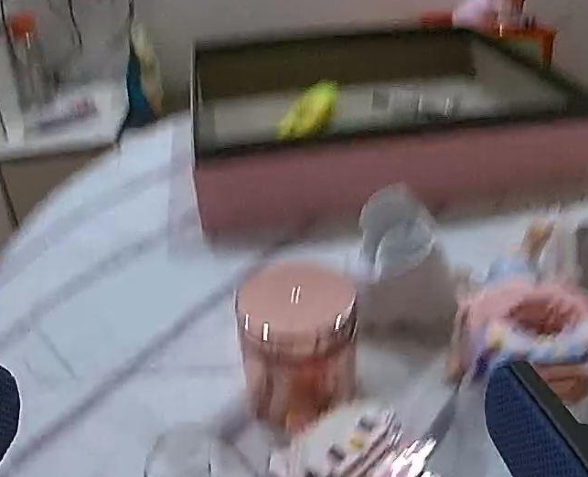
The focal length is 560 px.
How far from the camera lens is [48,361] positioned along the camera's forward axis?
0.242 m

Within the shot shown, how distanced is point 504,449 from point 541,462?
0.052 ft

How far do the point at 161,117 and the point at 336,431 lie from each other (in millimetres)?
1242

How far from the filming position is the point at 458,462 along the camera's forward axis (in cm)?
19.2

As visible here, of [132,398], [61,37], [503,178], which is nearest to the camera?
[132,398]

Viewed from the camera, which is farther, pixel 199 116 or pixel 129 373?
pixel 199 116

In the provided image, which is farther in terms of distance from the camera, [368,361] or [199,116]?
[199,116]

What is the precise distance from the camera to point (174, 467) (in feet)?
0.640

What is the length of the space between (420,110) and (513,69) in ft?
0.316

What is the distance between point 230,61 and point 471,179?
262 mm

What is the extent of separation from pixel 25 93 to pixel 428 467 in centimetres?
141.1

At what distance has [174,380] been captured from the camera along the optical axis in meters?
0.233

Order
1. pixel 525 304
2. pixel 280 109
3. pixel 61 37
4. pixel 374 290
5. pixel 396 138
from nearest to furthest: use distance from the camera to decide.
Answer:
pixel 525 304, pixel 374 290, pixel 396 138, pixel 280 109, pixel 61 37

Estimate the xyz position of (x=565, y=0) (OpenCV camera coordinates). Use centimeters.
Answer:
(83.6, -69.9, 145.1)

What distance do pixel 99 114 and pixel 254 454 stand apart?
1.208 metres

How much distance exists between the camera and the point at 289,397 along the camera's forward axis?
205 mm

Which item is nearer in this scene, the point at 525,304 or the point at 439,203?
the point at 525,304

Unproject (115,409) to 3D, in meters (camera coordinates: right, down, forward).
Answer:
(-0.073, 0.072, 0.219)

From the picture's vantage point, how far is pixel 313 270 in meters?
0.218

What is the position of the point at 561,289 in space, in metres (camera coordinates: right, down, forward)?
(0.100, 0.020, 0.194)

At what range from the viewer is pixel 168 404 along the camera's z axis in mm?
221

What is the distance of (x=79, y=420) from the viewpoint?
0.213m

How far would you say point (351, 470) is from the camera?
172 millimetres
